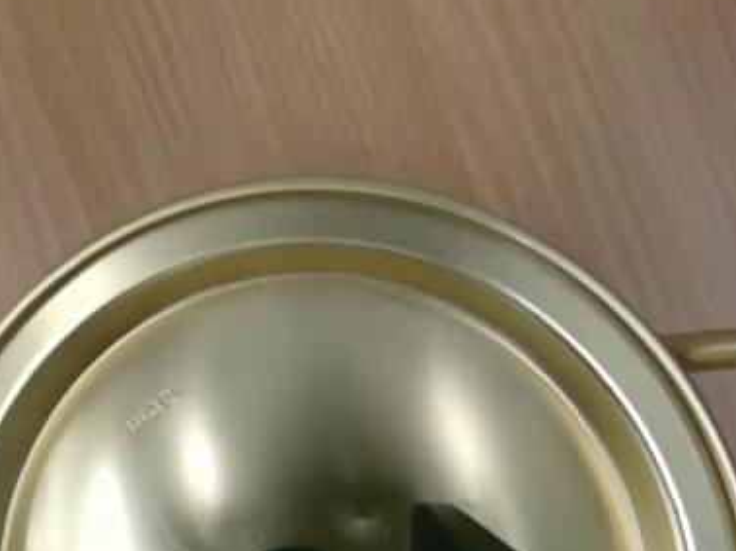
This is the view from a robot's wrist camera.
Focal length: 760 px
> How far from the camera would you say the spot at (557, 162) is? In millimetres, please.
~227 millimetres.
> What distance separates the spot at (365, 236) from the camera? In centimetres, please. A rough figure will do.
~15 centimetres.
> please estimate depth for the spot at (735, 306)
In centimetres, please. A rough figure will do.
~22 centimetres.
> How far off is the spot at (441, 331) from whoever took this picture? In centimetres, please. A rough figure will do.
~16 centimetres.
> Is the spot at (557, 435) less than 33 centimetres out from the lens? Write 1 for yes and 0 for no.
1
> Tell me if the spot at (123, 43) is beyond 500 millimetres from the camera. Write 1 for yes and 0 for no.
0
